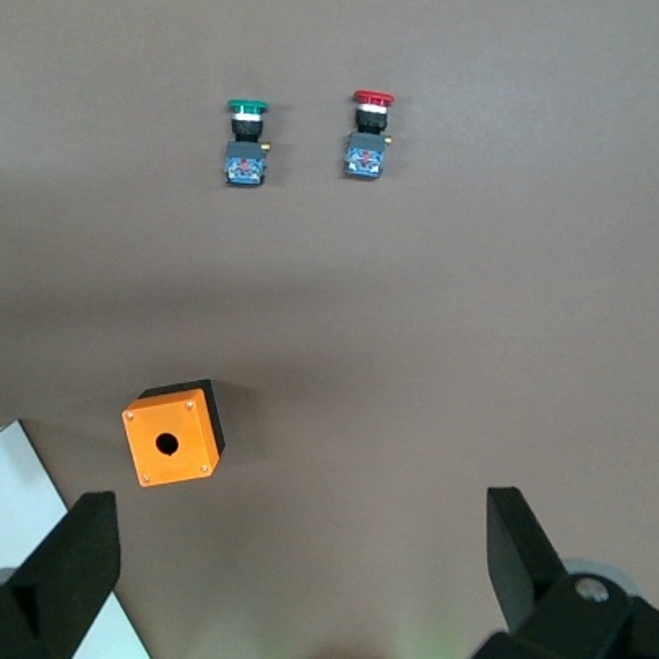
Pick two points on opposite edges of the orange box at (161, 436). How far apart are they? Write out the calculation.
Physical size ≈ 8.7 cm
Edge pixels: (129, 444), (219, 423)
Apparent size = √((219 - 129)² + (444 - 423)²) = 92 px
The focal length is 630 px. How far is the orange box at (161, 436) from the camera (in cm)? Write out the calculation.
Depth = focal length × physical size / apparent size = 630 × 8.7 / 92 = 59.6 cm
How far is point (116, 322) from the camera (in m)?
0.641
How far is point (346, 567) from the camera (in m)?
0.678
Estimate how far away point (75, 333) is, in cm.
64.4
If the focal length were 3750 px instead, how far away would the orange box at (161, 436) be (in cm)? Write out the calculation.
Depth = focal length × physical size / apparent size = 3750 × 8.7 / 92 = 354.6 cm
